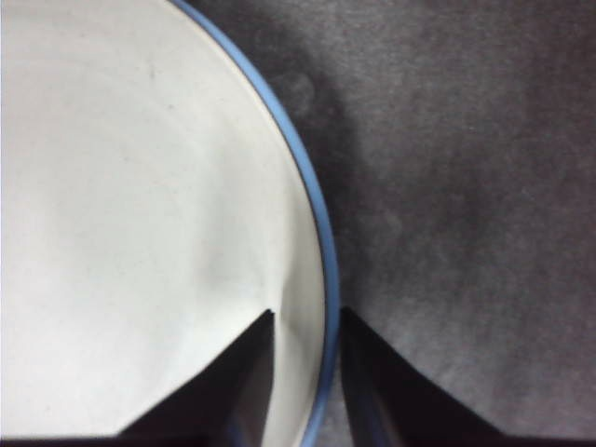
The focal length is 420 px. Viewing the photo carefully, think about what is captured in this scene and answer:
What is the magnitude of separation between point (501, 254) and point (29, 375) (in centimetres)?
16.9

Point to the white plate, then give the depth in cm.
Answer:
(141, 204), 13.7 cm

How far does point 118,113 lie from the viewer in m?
0.133

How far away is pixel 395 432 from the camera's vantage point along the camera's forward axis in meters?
0.070

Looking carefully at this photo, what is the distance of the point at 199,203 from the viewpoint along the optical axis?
5.21 inches

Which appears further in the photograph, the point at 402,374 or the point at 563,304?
the point at 563,304

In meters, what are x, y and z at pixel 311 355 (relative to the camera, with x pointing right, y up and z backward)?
(0.002, -0.036, -0.114)

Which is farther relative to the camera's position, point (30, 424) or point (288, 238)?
point (30, 424)

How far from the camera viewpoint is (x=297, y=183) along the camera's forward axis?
115 millimetres

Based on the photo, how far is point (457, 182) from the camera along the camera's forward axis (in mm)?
129

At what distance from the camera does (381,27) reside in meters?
0.131

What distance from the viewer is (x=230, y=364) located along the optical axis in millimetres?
89

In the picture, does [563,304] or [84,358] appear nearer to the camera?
[563,304]

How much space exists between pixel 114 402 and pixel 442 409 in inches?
4.78

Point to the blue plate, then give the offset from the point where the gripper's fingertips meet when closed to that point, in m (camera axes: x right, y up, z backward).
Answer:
(320, 222), offset (0.003, 0.030, 0.011)

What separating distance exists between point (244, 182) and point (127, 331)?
69mm

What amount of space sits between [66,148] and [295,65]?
0.080 m

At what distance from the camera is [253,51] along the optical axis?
5.44 inches

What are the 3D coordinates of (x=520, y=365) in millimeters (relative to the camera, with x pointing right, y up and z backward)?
(65, -44, -129)
